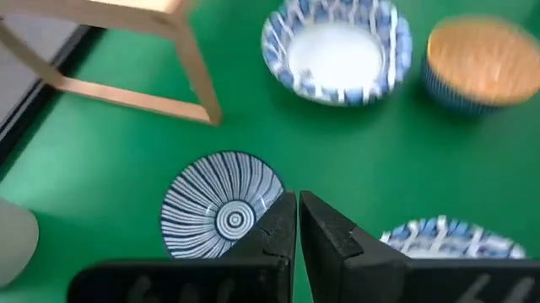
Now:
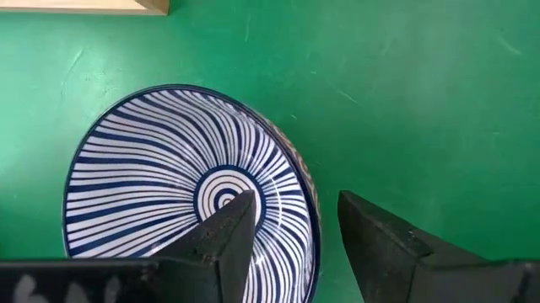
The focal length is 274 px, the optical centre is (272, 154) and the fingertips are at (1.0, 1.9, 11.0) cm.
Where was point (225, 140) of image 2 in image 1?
[241, 181]
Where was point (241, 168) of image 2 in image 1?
[245, 201]
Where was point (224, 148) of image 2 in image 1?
[239, 186]
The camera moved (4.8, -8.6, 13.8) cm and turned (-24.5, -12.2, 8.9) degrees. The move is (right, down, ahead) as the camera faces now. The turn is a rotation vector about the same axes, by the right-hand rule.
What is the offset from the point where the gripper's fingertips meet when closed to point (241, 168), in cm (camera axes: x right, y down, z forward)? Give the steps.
Match in image 1: (245, 201)
Lens distortion: small
Without the rotation = (245, 201) rotated by (24.5, 12.2, -8.9) degrees = (303, 81)
Parallax in y = 81 - 168 = -87 px
Pixels from centre = 81 - 154 = -73 px
Depth = (focal length × move down - pixels from centre × move ahead) / parallax = (274 × (-8.6) - (-73) × 13.8) / (-87) = (-2356.4 - (-1007.4)) / (-87) = -1349 / (-87) = 15.5 cm
Right of the camera = (x - centre x) × depth / focal length = (241 - 272) × 15.5 / 274 = -1.8 cm
Down from the camera = (y - centre y) × depth / focal length = (168 - 154) × 15.5 / 274 = 0.8 cm
From the fingertips = (right, down, depth) - fingertips = (-1.8, 0.8, 15.5) - (1.0, 1.9, 11.0) = (-2.8, -1.1, 4.5) cm
If I closed now, would that point be between the fingertips? no
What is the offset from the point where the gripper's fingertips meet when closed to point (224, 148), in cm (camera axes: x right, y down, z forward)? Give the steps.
Match in image 1: (239, 186)
Lens distortion: small
Without the rotation = (239, 186) rotated by (24.5, 12.2, -8.9) degrees = (294, 66)
Parallax in y = 66 - 148 = -82 px
Pixels from centre = 66 - 154 = -88 px
Depth = (focal length × move down - pixels from centre × move ahead) / parallax = (274 × (-8.6) - (-88) × 13.8) / (-82) = (-2356.4 - (-1214.4)) / (-82) = -1142 / (-82) = 13.9 cm
Right of the camera = (x - centre x) × depth / focal length = (224 - 272) × 13.9 / 274 = -2.4 cm
Down from the camera = (y - centre y) × depth / focal length = (148 - 154) × 13.9 / 274 = -0.3 cm
From the fingertips = (right, down, depth) - fingertips = (-2.4, -0.3, 13.9) - (1.0, 1.9, 11.0) = (-3.4, -2.2, 2.9) cm
If I closed now, would that point be between the fingertips? no
